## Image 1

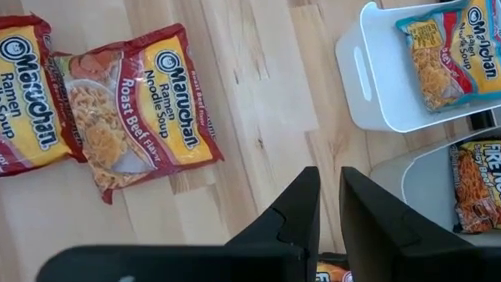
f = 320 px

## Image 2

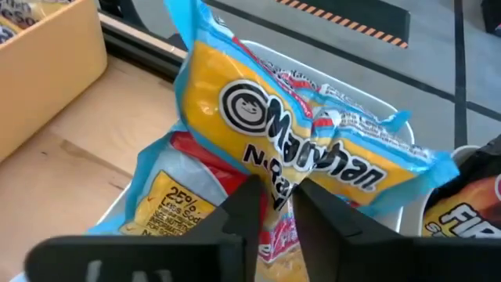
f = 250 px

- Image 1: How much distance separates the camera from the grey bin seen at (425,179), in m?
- The grey bin seen at (425,179) sits about 0.42 m away.
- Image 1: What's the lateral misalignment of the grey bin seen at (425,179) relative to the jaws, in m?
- Best guess: 0.15 m right.
